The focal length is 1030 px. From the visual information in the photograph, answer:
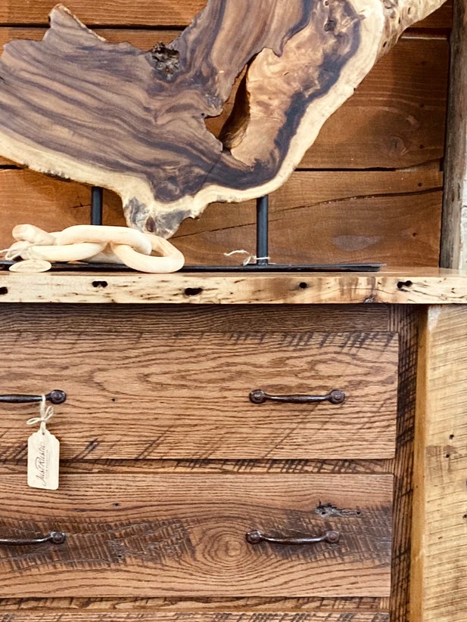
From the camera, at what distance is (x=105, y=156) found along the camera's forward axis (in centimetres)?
157

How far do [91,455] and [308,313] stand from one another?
34cm

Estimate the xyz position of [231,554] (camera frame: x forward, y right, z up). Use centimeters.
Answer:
(134, 0, -32)

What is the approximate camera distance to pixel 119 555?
1328 millimetres

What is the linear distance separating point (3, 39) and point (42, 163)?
339 mm

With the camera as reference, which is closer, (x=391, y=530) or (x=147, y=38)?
(x=391, y=530)

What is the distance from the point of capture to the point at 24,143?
1554 mm

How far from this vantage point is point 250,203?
1.83m

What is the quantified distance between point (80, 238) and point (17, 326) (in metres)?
0.16

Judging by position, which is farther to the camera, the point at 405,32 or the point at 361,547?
the point at 405,32

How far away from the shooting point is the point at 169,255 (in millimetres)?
1395

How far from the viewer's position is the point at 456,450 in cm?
135

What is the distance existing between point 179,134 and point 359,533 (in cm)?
65

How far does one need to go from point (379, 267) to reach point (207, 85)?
0.38 m

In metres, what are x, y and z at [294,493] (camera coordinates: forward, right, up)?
(1.35, 0.08, -0.24)

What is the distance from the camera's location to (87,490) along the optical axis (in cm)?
132

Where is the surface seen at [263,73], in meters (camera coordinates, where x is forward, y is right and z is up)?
(1.58, 0.04, 0.35)

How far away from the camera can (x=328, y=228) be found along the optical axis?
1837 millimetres

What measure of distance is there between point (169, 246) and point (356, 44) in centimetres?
43

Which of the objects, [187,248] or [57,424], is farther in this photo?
[187,248]

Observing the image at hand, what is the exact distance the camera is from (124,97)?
1573 mm
